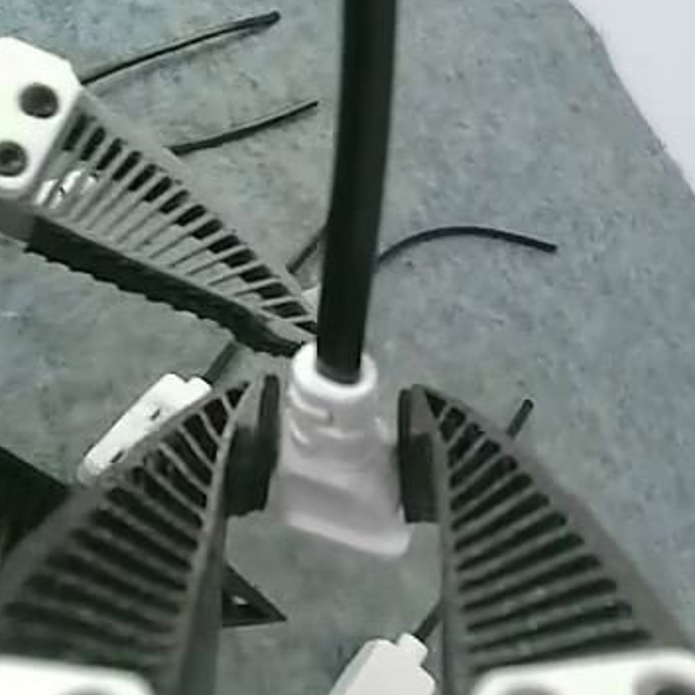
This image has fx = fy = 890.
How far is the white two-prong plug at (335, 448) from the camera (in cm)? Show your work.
True size ≈ 1.6 cm
Edge pixels: (280, 441), (395, 457)
Size in the image = √((395 - 280)² + (457 - 441)²) = 116 px
Depth = focal length × true size / size in the image = 890 × 1.6 / 116 = 12.3 cm
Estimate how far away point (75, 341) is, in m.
0.35
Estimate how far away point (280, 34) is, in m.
0.48
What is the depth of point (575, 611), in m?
0.08
